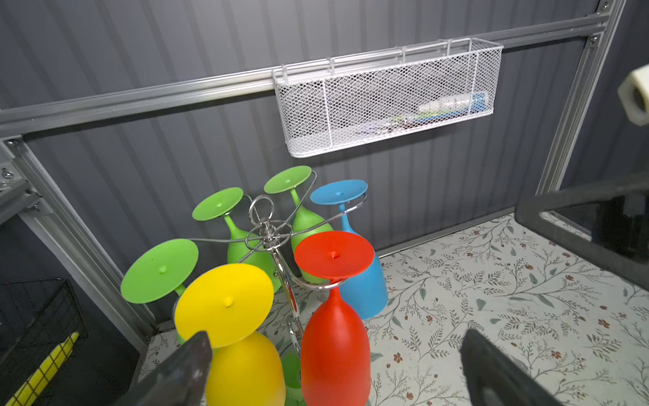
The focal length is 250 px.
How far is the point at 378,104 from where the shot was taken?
0.412 m

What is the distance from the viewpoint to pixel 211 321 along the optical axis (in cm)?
20.4

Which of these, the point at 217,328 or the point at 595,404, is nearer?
the point at 217,328

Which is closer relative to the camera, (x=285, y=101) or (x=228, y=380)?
(x=228, y=380)

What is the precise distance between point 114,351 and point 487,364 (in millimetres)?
726

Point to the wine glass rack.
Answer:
[264,233]

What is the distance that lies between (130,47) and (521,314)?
0.835m

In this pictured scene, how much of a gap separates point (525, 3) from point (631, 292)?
23.86 inches

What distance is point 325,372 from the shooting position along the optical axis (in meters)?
0.257

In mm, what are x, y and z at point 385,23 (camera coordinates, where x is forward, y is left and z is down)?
(465, -115, -314)

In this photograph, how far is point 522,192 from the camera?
78.3cm

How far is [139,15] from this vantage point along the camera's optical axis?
0.387 m

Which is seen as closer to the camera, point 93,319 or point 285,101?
point 285,101

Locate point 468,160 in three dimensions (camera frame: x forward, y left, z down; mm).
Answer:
(667, -392, -108)

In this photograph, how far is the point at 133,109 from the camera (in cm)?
41.3

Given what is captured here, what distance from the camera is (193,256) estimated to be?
0.927ft

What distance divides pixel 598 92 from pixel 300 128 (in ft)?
2.561

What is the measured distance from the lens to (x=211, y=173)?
1.706 feet
